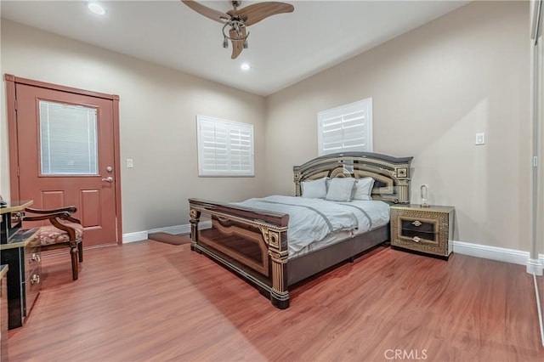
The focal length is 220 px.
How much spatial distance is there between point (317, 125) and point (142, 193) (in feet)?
10.9

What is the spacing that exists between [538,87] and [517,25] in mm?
902

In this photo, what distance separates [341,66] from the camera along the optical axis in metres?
3.91

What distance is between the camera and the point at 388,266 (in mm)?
2367

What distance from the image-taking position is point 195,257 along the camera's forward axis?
275 centimetres

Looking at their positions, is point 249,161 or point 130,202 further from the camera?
point 249,161

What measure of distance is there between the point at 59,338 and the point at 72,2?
127 inches

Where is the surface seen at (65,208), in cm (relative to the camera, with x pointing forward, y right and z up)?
(213, -197, -26)

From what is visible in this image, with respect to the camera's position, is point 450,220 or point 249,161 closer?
point 450,220

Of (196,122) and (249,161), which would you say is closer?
(196,122)

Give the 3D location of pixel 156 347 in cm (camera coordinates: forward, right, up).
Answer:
(127, -66, -95)

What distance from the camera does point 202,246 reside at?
2840 millimetres

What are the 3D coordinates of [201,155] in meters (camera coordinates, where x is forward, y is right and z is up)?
(4.32, -1.38, 0.49)

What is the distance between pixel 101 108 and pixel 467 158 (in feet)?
16.2

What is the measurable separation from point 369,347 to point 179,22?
3686 mm

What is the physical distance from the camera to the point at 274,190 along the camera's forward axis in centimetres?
528

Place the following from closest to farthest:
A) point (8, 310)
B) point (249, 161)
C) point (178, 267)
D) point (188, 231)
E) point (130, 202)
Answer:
1. point (8, 310)
2. point (178, 267)
3. point (130, 202)
4. point (188, 231)
5. point (249, 161)

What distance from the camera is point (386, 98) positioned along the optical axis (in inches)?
132

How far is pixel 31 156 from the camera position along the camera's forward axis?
280cm

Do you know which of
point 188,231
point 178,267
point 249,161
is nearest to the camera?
point 178,267

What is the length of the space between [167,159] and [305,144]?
2650 mm

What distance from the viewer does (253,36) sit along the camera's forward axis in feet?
10.0

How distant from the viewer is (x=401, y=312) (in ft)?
5.11
